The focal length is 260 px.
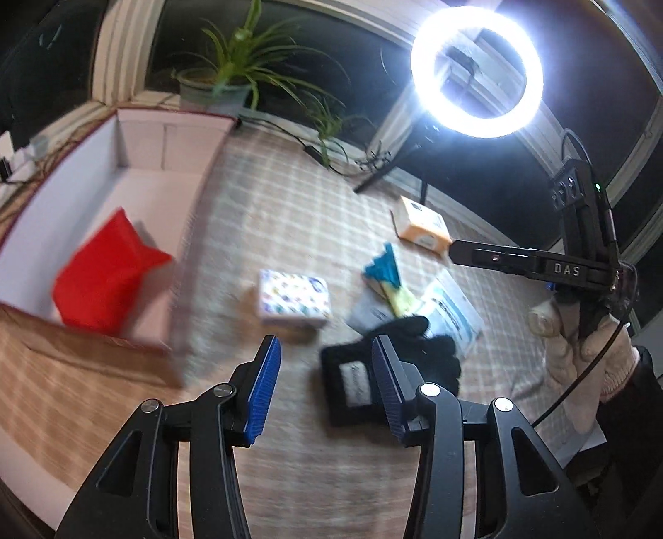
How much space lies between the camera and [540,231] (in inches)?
28.08

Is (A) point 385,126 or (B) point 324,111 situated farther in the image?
(A) point 385,126

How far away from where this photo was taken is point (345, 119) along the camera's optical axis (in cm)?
52.2

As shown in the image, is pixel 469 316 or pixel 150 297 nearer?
pixel 150 297

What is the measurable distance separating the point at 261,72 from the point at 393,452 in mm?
631

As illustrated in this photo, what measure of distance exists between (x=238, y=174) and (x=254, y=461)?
396mm

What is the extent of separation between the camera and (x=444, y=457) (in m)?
0.047

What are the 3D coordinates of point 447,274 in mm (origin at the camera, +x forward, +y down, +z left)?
(445, -6, -226)

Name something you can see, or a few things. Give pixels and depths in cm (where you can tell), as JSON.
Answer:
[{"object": "ring light", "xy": [476, 70]}, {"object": "patterned tissue pack", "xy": [294, 296], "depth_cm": 25.3}, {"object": "dark red box", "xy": [166, 137], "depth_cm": 26.8}, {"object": "black glove", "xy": [410, 352], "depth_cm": 25.6}]

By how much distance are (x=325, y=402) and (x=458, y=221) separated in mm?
618

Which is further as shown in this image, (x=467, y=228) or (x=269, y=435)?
(x=467, y=228)

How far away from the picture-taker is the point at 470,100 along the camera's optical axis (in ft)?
1.327

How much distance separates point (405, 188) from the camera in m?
0.611

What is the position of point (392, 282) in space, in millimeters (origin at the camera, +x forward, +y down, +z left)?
(333, 8, -87)

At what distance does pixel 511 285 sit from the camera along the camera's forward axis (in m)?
0.576

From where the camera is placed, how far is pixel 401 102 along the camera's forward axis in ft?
1.491

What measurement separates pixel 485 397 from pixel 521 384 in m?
0.142

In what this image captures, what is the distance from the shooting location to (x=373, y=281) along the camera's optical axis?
0.351 metres
